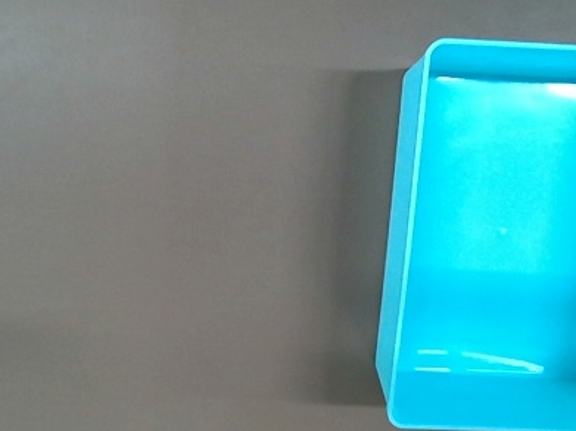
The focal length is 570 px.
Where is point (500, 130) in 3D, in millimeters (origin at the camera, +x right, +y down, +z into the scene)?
(199, -80, 559)

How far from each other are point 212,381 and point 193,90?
0.292 meters

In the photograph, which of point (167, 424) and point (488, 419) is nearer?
point (488, 419)

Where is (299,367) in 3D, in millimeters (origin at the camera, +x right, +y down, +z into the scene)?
(11, 156, 579)

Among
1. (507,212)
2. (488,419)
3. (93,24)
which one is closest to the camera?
(488,419)

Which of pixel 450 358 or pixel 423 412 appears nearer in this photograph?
pixel 423 412

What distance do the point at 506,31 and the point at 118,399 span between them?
522 mm

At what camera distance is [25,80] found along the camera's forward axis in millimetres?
528

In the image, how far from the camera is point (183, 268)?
559mm

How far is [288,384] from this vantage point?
58.1cm

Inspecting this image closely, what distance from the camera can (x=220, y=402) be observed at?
579 mm

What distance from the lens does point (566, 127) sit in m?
0.562

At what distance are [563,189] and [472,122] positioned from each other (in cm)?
11.1

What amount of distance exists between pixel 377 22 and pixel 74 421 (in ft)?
1.641

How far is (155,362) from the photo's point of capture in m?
0.569

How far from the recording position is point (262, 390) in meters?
0.580

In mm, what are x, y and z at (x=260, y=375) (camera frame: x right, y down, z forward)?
(-29, 166, 578)

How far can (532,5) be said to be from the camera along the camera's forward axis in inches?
21.60

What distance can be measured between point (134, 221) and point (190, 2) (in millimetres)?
211

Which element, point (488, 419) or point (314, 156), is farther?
point (314, 156)

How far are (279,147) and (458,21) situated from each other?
7.89 inches

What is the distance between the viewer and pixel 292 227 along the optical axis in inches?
22.08

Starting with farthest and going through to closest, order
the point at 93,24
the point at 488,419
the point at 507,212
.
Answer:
1. the point at 507,212
2. the point at 93,24
3. the point at 488,419
